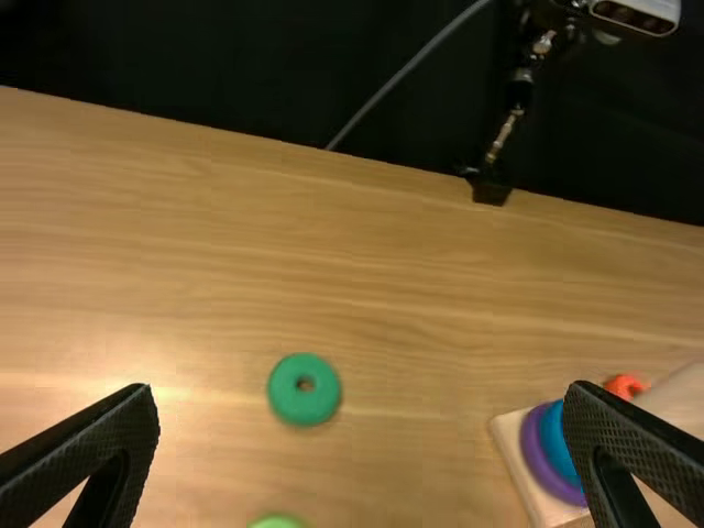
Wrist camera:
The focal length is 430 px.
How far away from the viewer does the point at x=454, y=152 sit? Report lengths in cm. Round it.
65 cm

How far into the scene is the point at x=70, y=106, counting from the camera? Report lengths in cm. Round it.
51 cm

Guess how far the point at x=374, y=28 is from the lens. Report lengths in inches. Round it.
21 in

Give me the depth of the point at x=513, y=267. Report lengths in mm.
514 mm

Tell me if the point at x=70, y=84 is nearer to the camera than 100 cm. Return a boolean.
true

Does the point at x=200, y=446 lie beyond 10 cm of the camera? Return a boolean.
true

